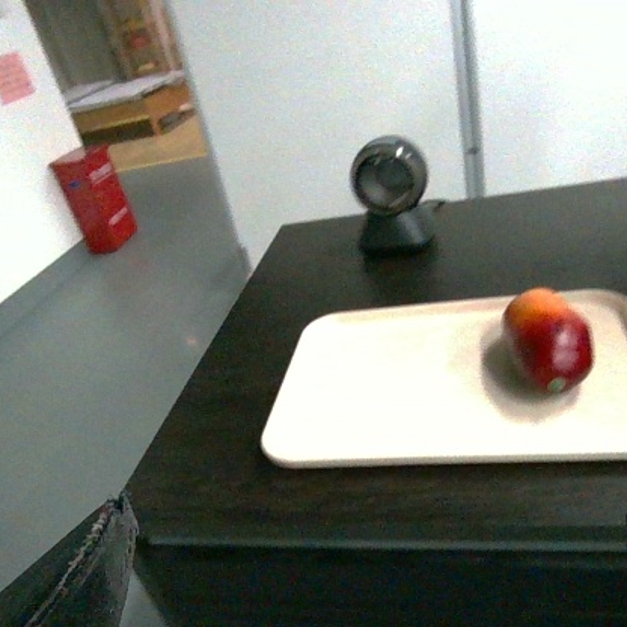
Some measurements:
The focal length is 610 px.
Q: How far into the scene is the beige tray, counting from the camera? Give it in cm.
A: ~52.6 centimetres.
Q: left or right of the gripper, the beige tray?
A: Right.
